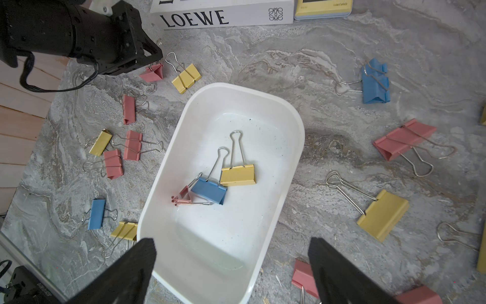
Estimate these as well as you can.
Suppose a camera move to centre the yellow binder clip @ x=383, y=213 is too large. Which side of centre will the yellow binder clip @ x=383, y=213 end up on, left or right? left
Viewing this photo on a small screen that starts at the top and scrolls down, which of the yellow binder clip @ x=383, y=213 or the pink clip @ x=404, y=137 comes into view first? the pink clip
